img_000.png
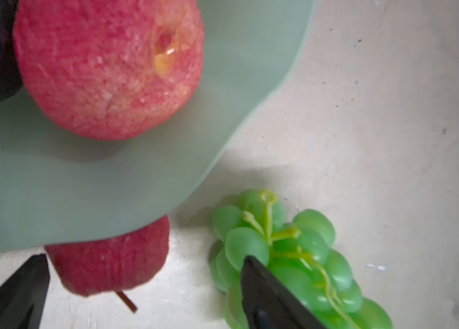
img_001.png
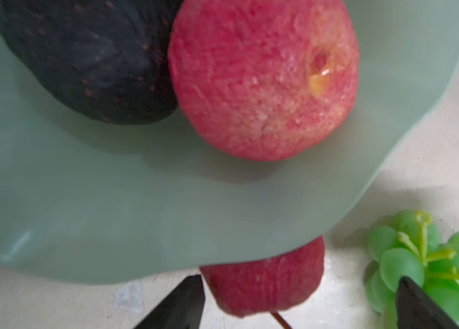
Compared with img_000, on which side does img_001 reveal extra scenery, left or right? Left
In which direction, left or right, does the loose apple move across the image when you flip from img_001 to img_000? Left
